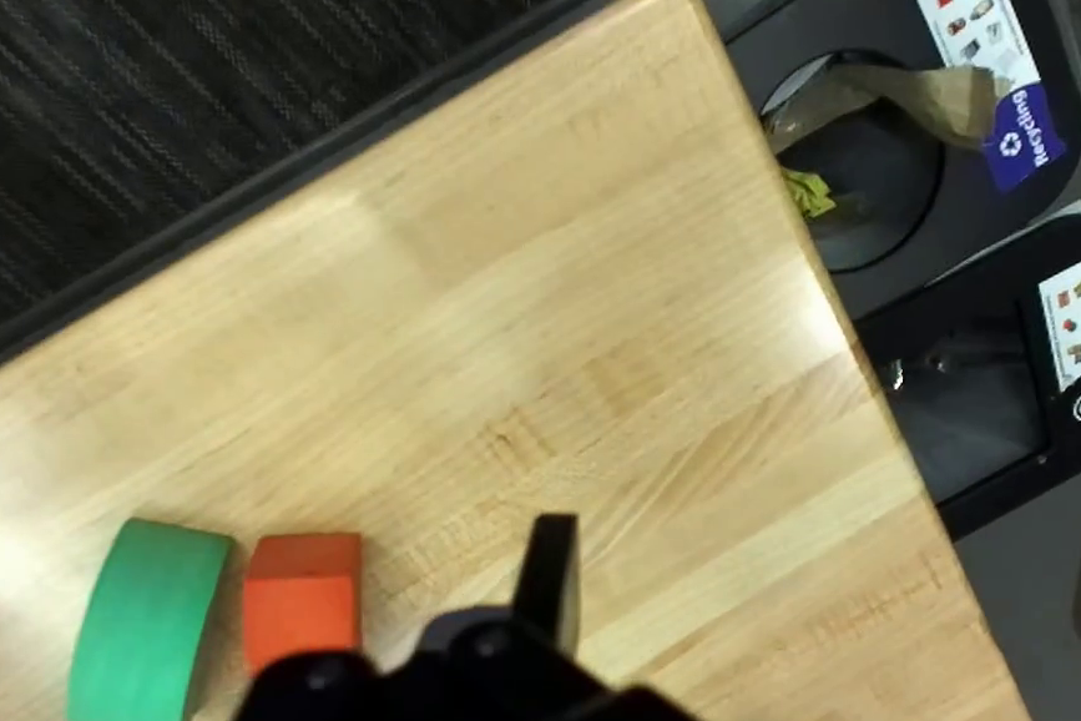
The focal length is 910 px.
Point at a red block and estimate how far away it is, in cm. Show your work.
Pixel: (302, 605)
Opposite edges: (242, 604), (359, 604)
Apparent size = 359 − 242 = 117 px
Actual size ≈ 3.8 cm
Distance from the camera = focal length × actual size ÷ apparent size = 910 × 3.8 ÷ 117 = 29.6 cm
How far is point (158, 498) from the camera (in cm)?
33.2
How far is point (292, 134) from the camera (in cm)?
120.6
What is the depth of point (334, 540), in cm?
34.2
